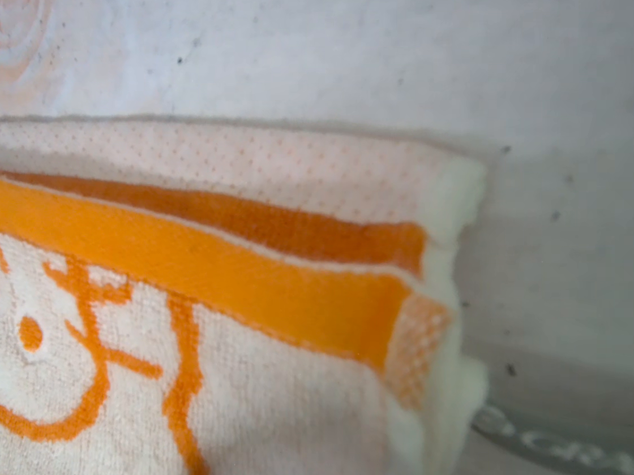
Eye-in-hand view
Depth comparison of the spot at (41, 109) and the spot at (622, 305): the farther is the spot at (41, 109).
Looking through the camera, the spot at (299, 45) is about 8.9 cm away.
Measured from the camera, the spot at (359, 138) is 8.4 cm away.
